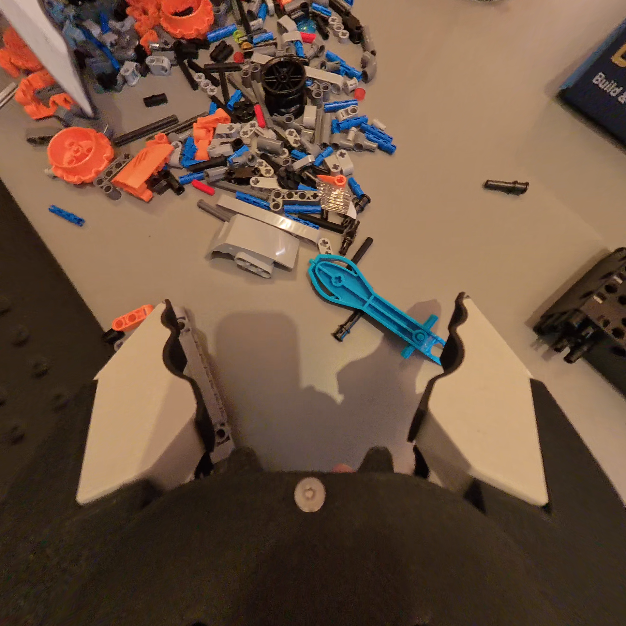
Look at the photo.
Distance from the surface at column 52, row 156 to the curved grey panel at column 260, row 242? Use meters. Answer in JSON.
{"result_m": 0.152}
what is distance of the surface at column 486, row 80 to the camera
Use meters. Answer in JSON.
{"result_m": 0.191}
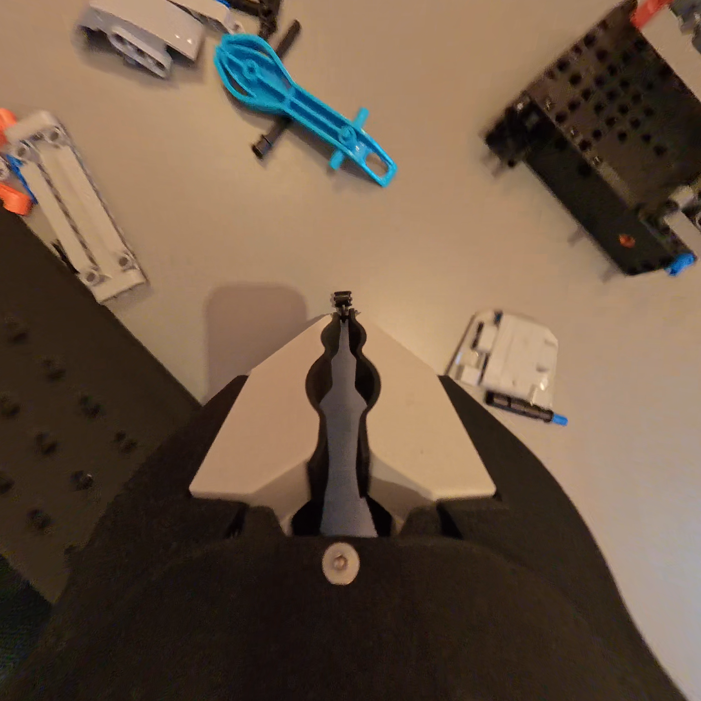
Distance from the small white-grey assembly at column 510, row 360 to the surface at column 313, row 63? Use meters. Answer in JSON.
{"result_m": 0.176}
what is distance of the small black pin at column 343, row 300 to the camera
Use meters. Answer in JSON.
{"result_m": 0.149}
